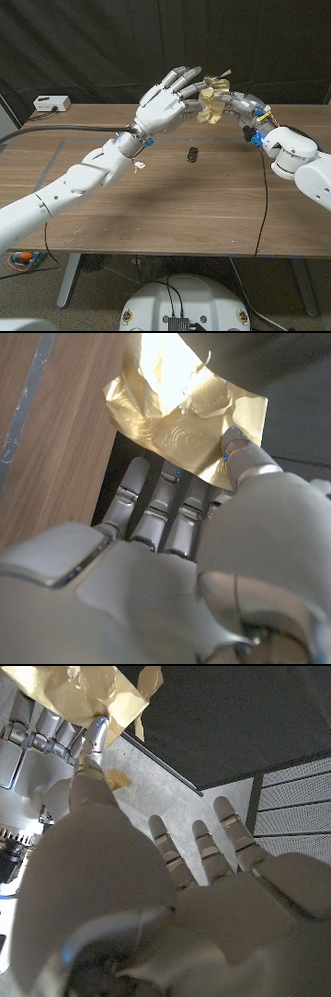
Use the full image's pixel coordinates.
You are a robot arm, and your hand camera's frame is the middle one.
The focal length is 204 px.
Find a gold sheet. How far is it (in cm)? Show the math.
Location: (175, 411)
Edge pixels: (154, 451), (208, 369)
Apparent span = sqrt((208 - 154)^2 + (451 - 369)^2) = 98 px
True span ≈ 6.3 cm
Distance = focal length * true span / apparent span = 204 * 6.3 / 98 = 13.1 cm
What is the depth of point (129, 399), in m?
0.12
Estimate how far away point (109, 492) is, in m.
0.56
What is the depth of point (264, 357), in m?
0.61
